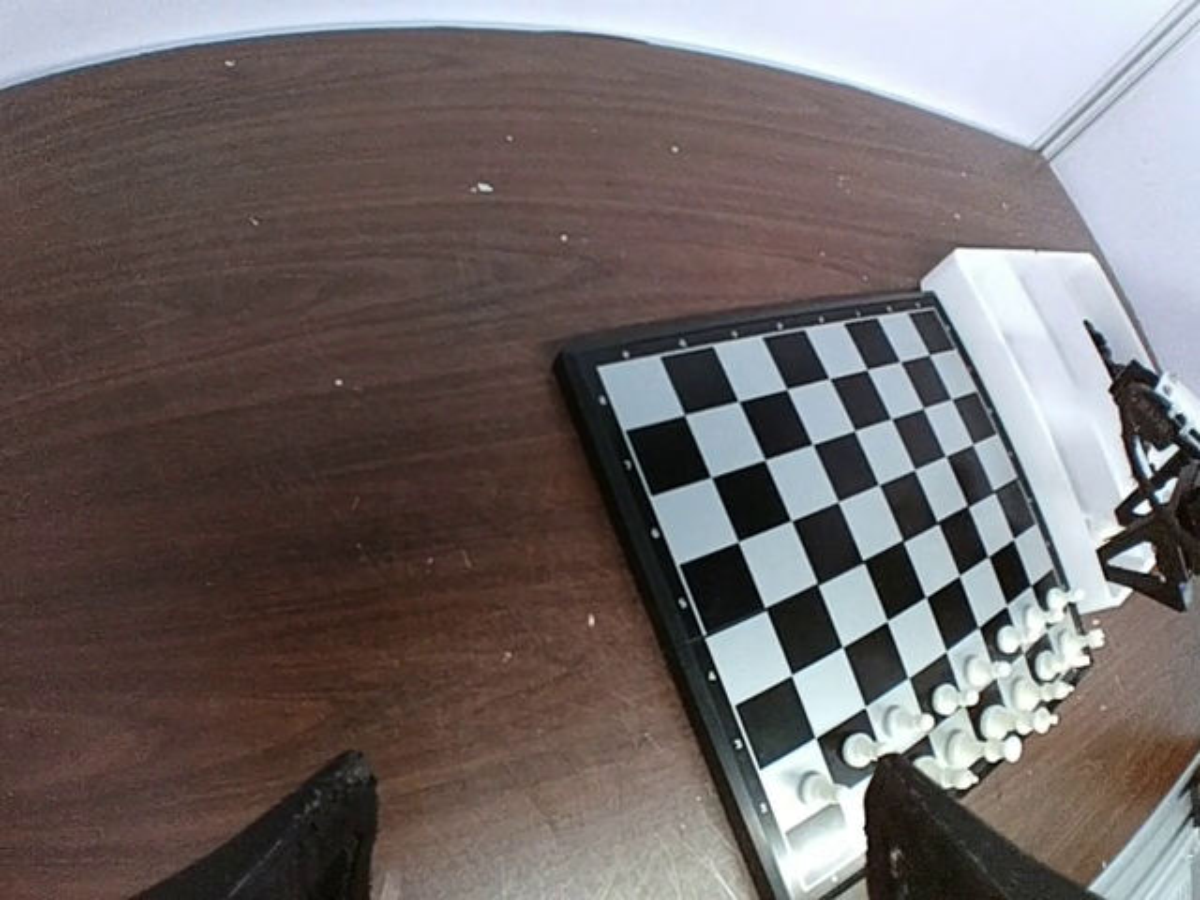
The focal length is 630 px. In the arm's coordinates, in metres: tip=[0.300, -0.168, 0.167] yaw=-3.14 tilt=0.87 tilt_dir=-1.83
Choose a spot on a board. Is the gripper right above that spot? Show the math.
Board: at (825, 507)
Spot straight below the gripper: (505, 751)
Gap right in the image ≈ 0.146 m
Gap up in the image ≈ 0.114 m
Image right, in the arm's axes = (cos(yaw), sin(yaw)) = (cos(-3.14), sin(-3.14)) = (-1.000, -0.002)
Image up, in the arm's axes = (-sin(yaw), cos(yaw)) = (0.002, -1.000)
Move = gap right × image right + gap up × image up = 0.146 × (-1.000, -0.002) + 0.114 × (0.002, -1.000) = (-0.146, -0.114) m
Target = tip + move = (0.300, -0.168) + (-0.146, -0.114) = (0.154, -0.282) m
Length of the move = √((-0.146)² + (-0.114)²) = 0.185 m
Lined up (within 0.02 m)? 0.185 ≥ 0.02, so no
